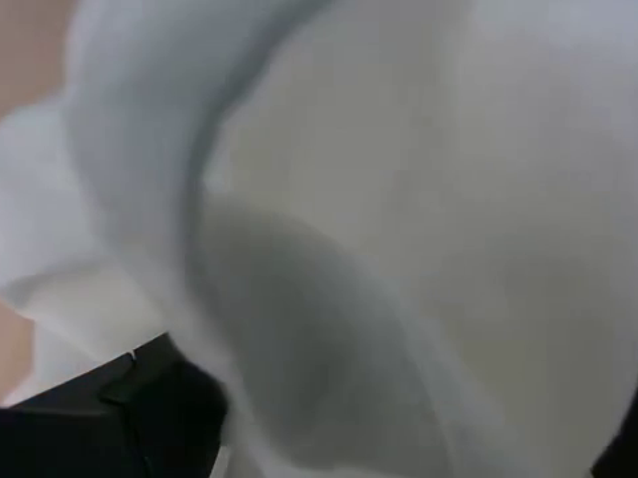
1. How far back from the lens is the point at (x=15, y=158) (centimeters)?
12.0 centimeters
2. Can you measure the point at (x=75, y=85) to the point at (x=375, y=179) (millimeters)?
83 millimeters
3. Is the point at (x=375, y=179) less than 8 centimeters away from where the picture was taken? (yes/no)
no
